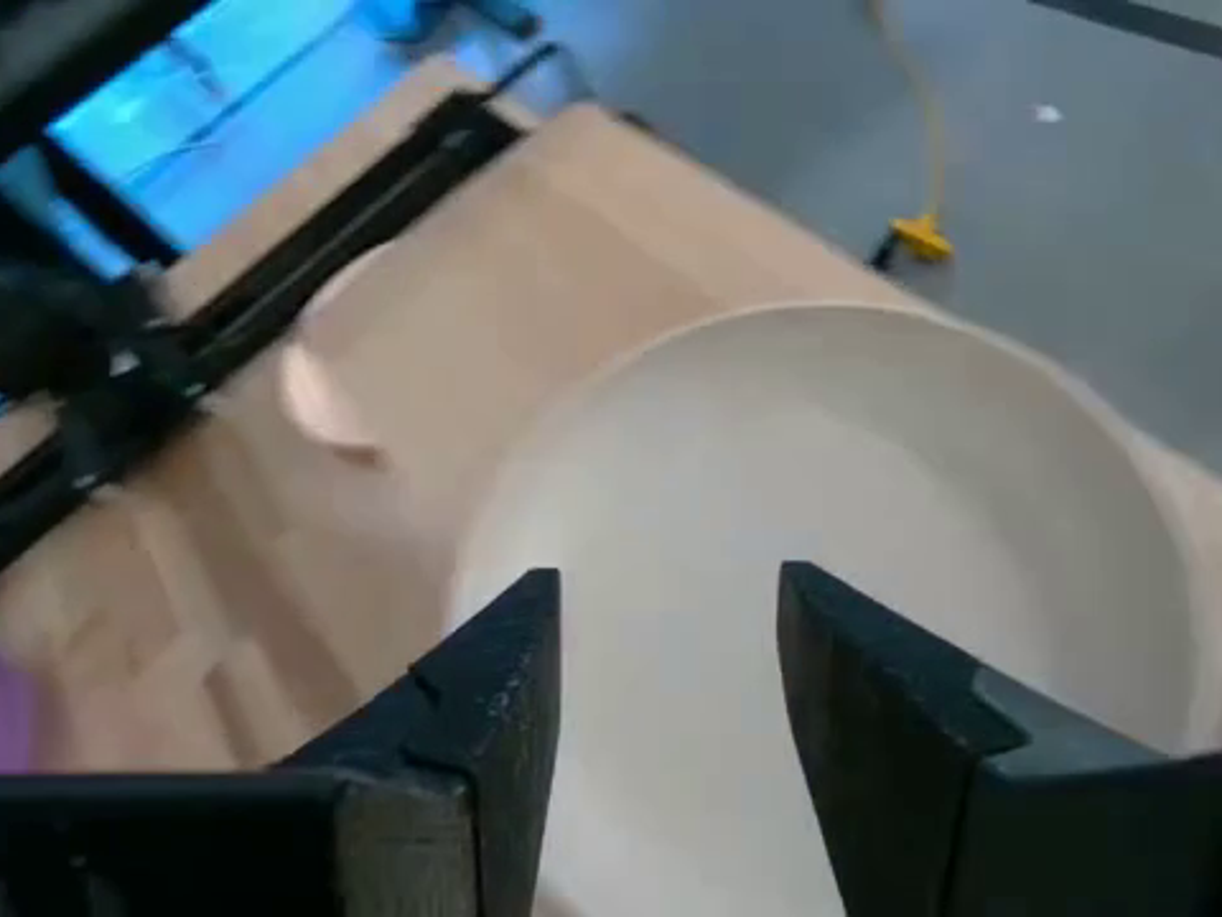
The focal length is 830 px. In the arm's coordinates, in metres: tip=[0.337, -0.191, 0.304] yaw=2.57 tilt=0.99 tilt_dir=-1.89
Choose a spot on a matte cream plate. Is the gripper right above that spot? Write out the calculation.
Matte cream plate: pixel (846, 436)
Spot straight below the gripper: (873, 877)
Gap right in the picture ~ 0.025 m (measured in the arm's xy plane; from this camera angle, the point appears left of the landing spot)
Gap up in the picture ~ 0.111 m
Picture right, in the arm's axes = (cos(yaw), sin(yaw)) = (cos(2.57), sin(2.57)) = (-0.841, 0.541)
Picture up, in the arm's axes = (-sin(yaw), cos(yaw)) = (-0.541, -0.841)
Move = gap right * picture right + gap up * picture up = 0.025 * (-0.841, 0.541) + 0.111 * (-0.541, -0.841) = (-0.081, -0.080) m
New position = tip + move = (0.337, -0.191) + (-0.081, -0.080) = (0.256, -0.271) m
Length of the move = sqrt((-0.081)**2 + (-0.080)**2) = 0.114 m
Lined up (within 0.02 m)? 0.114 >= 0.02, so no
